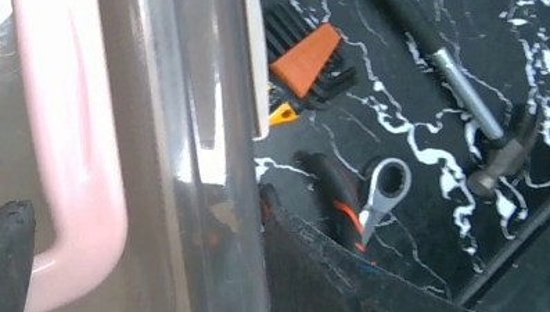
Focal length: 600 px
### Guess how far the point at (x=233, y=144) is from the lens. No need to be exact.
17 cm.

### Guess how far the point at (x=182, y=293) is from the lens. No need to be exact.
16 cm.

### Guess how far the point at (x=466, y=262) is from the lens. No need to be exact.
50 cm.

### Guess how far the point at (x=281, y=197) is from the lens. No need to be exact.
42 cm.

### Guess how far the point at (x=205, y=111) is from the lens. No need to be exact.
16 cm.

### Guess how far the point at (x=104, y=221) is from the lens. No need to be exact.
15 cm.

